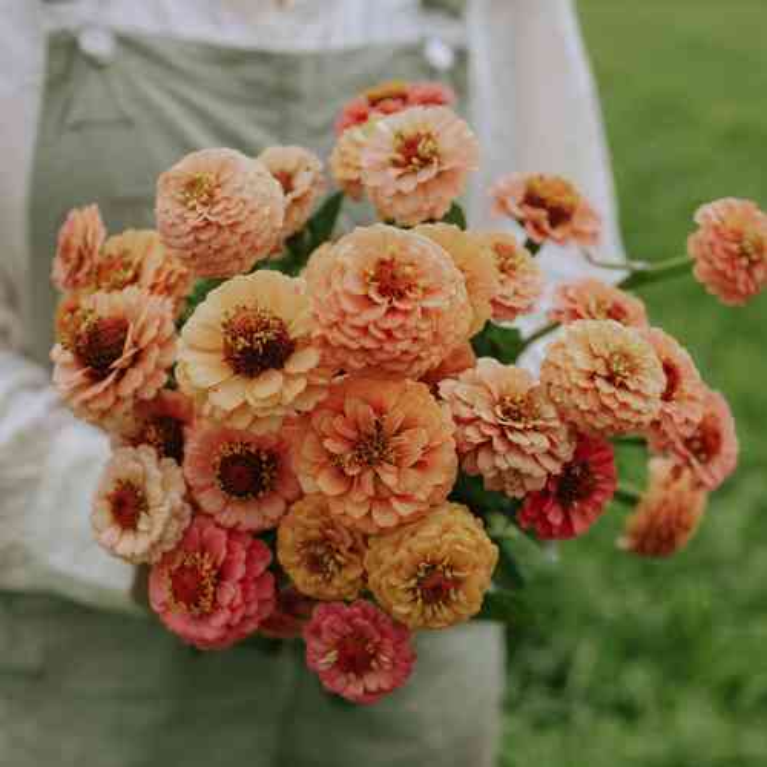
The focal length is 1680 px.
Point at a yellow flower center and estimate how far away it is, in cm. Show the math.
Position in the image: (255, 341)
Edges: (224, 318), (284, 362)
Apparent size = √((284 − 224)² + (362 − 318)²) = 74 px
Real size ≈ 3.1 cm
Depth = focal length × real size ÷ apparent size = 1680 × 3.1 ÷ 74 = 70.4 cm
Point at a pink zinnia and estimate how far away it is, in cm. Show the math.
Position in the image: (213, 586)
Edges: (175, 632), (252, 537)
Apparent size = √((252 − 175)² + (632 − 537)²) = 122 px
Real size ≈ 5.5 cm
Depth = focal length × real size ÷ apparent size = 1680 × 5.5 ÷ 122 = 75.7 cm
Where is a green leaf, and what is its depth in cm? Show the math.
Position in the image: (497, 344)
Edges: (471, 339), (522, 347)
Apparent size = √((522 − 471)² + (347 − 339)²) = 52 px
Real size ≈ 2.5 cm
Depth = focal length × real size ÷ apparent size = 1680 × 2.5 ÷ 52 = 80.8 cm
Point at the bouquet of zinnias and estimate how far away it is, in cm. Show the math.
Position in the image: (371, 390)
Edges: (71, 402), (697, 371)
Apparent size = √((697 − 71)² + (402 − 371)²) = 627 px
Real size ≈ 27.7 cm
Depth = focal length × real size ÷ apparent size = 1680 × 27.7 ÷ 627 = 74.2 cm
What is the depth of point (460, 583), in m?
0.73
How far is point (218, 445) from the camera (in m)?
0.76
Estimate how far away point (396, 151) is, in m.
0.76
